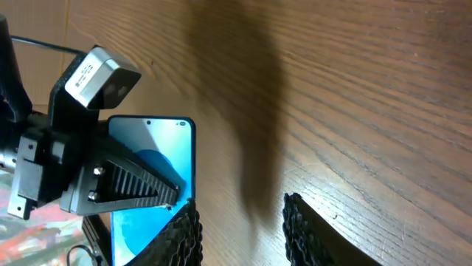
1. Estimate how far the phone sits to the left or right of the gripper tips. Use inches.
The lateral offset of the phone from the gripper fingertips is 2.4 inches to the left.
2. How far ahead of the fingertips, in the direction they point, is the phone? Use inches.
The axial distance from the jaws to the phone is 3.9 inches.
